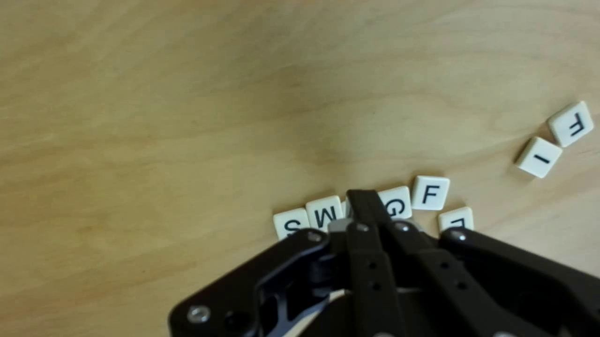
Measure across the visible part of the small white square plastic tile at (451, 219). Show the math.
True span: about 2.1 cm
Edges: (438, 220), (473, 218)
Span in pixels = sqrt((473 - 438)^2 + (220 - 218)^2) = 35 px
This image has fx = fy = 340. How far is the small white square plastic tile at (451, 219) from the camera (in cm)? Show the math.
Distance = focal length * true span / span in pixels = 340 * 2.1 / 35 = 20.4 cm
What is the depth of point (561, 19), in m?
0.17
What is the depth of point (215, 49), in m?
0.15
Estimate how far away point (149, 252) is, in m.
0.18
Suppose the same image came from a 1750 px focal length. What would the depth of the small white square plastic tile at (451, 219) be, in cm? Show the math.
Distance = focal length * true span / span in pixels = 1750 * 2.1 / 35 = 105.0 cm
